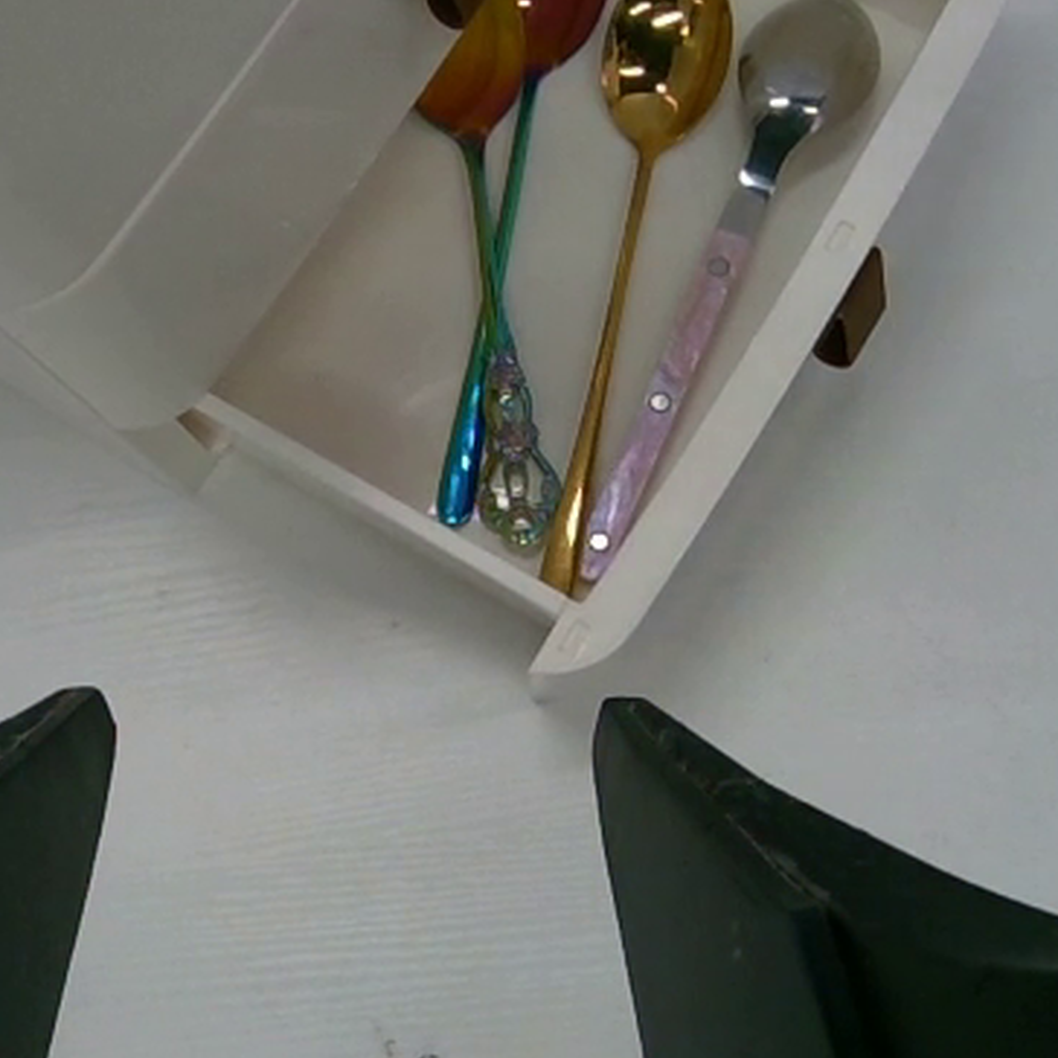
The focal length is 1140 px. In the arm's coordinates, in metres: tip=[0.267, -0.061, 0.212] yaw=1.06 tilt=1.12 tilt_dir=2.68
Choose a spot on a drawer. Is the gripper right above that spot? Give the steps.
Drawer: at (91, 120)
Going straight down, the gripper lands at: (443, 795)
Gap right in the picture ≈ -0.052 m
Gap up in the picture ≈ 0.109 m
Picture right, in the arm's axes = (cos(yaw), sin(yaw)) = (cos(1.06), sin(1.06)) = (0.489, 0.872)
Picture up, in the arm's axes = (-sin(yaw), cos(yaw)) = (-0.872, 0.489)
Move = gap right × picture right + gap up × picture up = -0.052 × (0.489, 0.872) + 0.109 × (-0.872, 0.489) = (-0.120, 0.008) m
New position = tip + move = (0.267, -0.061) + (-0.120, 0.008) = (0.147, -0.053) m
Distance to move = √((-0.120)² + 0.008²) = 0.120 m
Lined up (within 0.02 m)? 0.120 ≥ 0.02, so no
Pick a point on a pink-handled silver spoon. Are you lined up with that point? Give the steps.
Pink-handled silver spoon: at (815, 53)
Going straight down, the gripper lands at: (443, 795)
Gap right in the picture ≈ 0.118 m
Gap up in the picture ≈ 0.222 m
Picture right, in the arm's axes = (cos(yaw), sin(yaw)) = (cos(1.06), sin(1.06)) = (0.489, 0.872)
Picture up, in the arm's axes = (-sin(yaw), cos(yaw)) = (-0.872, 0.489)
Move = gap right × picture right + gap up × picture up = 0.118 × (0.489, 0.872) + 0.222 × (-0.872, 0.489) = (-0.136, 0.211) m
New position = tip + move = (0.267, -0.061) + (-0.136, 0.211) = (0.131, 0.150) m
Distance to move = √((-0.136)² + 0.211²) = 0.251 m
Lined up (within 0.02 m)? 0.251 ≥ 0.02, so no
